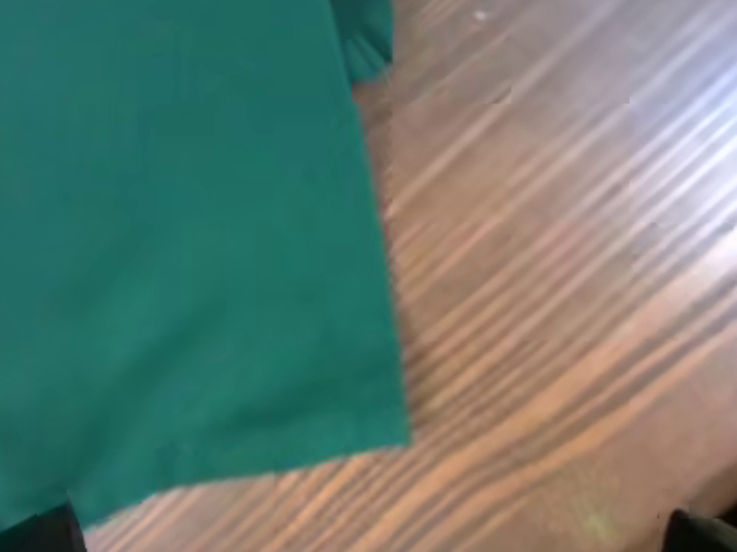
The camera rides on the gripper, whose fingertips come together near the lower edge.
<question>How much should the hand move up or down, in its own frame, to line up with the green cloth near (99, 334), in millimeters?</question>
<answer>Down 36 millimeters.</answer>
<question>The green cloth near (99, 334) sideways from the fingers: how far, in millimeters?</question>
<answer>Left 117 millimeters.</answer>
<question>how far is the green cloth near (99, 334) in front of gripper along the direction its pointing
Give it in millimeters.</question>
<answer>Approx. 144 millimeters.</answer>
